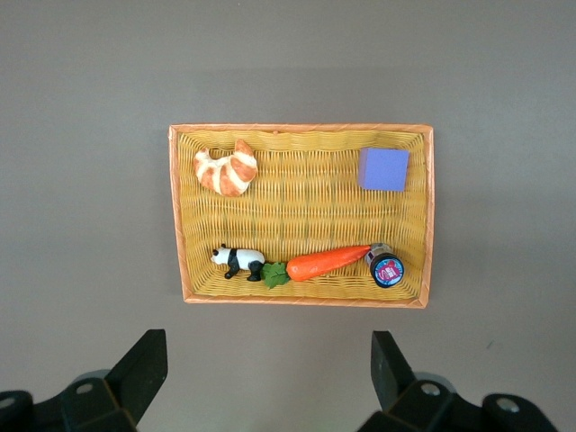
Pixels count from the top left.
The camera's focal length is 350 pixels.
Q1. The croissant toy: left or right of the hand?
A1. left

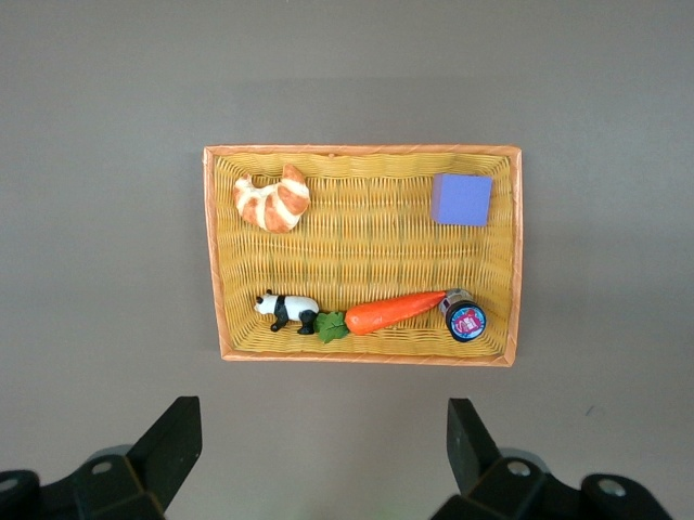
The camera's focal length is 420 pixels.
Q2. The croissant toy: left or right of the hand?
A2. left

